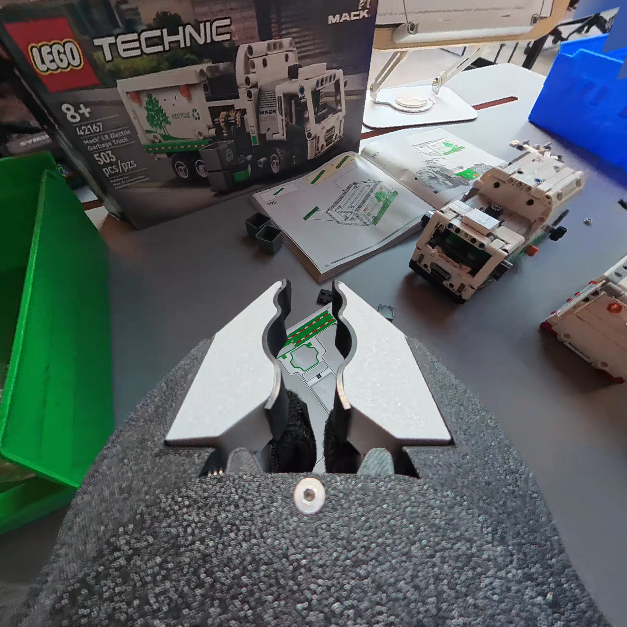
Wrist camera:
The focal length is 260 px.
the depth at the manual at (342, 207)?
About 35.2 centimeters from the camera.
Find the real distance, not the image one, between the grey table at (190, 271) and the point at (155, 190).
Roughly 11.0 centimeters in a straight line.
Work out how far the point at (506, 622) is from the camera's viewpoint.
I'd say 3.7 centimeters.
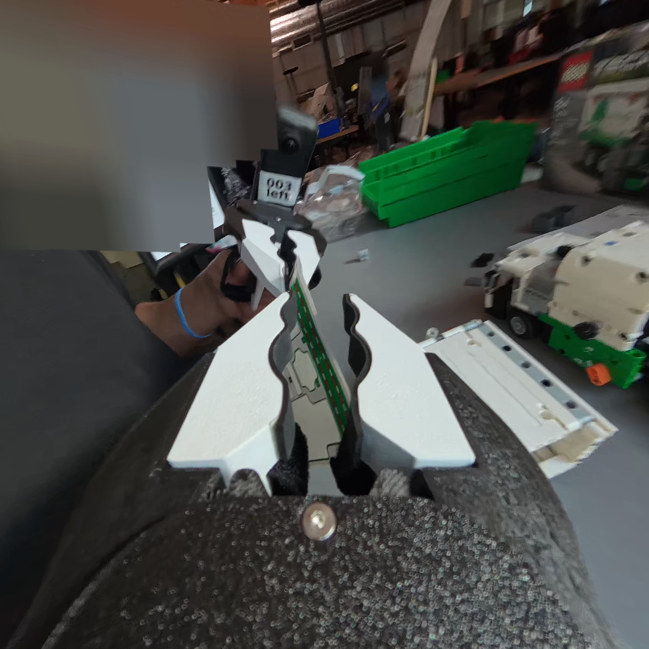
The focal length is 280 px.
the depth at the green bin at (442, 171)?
About 51.9 centimeters from the camera.
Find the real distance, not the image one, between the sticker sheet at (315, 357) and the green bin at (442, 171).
Roughly 52.4 centimeters in a straight line.
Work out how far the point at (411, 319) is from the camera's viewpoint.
I'd say 34.6 centimeters.
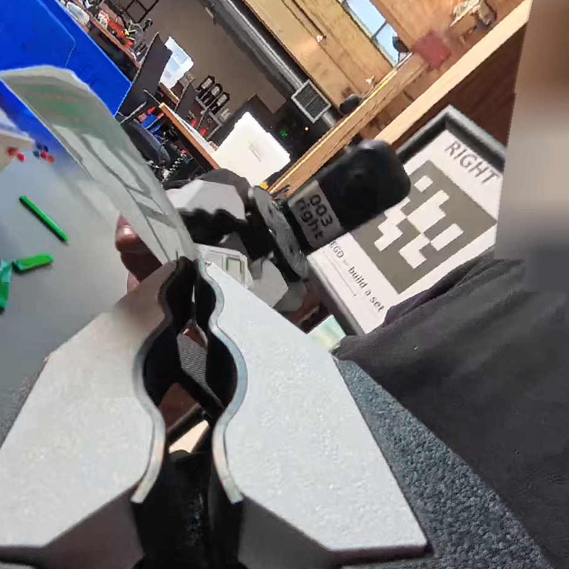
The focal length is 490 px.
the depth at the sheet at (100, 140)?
About 10.6 centimeters from the camera.
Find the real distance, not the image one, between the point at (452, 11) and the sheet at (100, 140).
Roughly 616.5 centimeters in a straight line.
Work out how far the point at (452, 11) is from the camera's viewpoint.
I'd say 545.2 centimeters.
